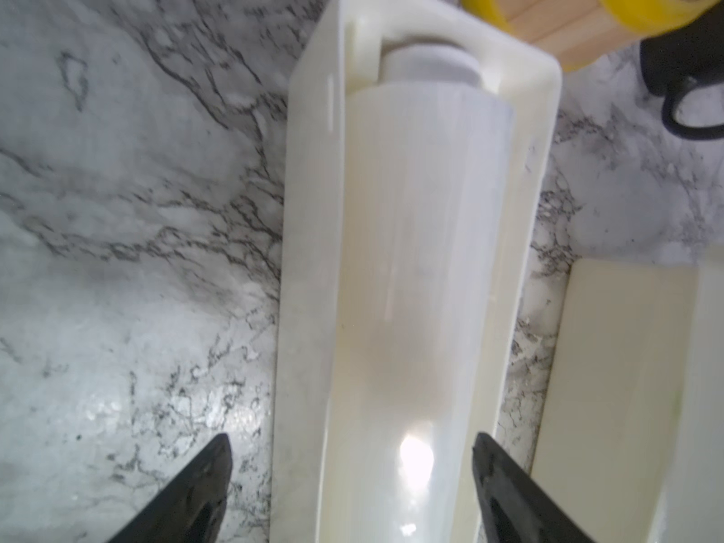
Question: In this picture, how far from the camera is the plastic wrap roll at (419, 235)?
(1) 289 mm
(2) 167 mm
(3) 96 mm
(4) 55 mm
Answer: (3) 96 mm

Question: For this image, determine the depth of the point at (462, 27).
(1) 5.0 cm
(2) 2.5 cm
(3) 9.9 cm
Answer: (3) 9.9 cm

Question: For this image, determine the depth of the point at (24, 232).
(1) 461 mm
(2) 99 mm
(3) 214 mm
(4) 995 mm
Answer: (2) 99 mm

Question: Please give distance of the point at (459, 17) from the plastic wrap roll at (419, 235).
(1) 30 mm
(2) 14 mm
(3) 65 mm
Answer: (3) 65 mm

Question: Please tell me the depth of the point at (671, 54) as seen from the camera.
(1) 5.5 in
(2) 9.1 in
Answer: (2) 9.1 in

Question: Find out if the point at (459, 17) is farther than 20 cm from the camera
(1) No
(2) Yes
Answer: (1) No

